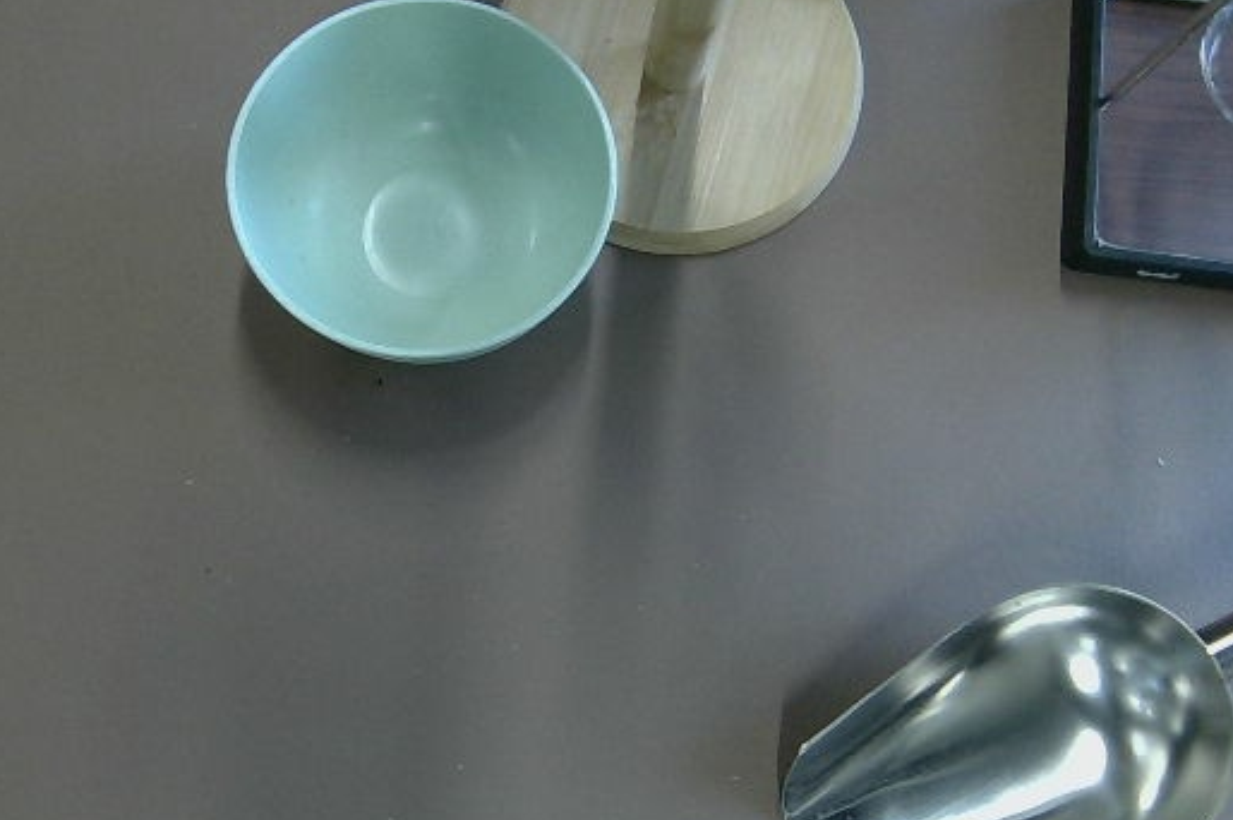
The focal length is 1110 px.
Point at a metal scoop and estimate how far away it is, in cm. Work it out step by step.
Pixel: (1047, 754)
Endpoints: (783, 812), (1228, 695)
Span in pixels = sqrt((1228 - 783)^2 + (812 - 695)^2) = 460 px
Actual span: about 15.2 cm
Distance = focal length * actual span / span in pixels = 1110 * 15.2 / 460 = 36.7 cm
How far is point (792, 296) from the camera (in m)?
0.436
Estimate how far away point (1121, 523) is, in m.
0.421
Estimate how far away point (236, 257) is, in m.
0.435
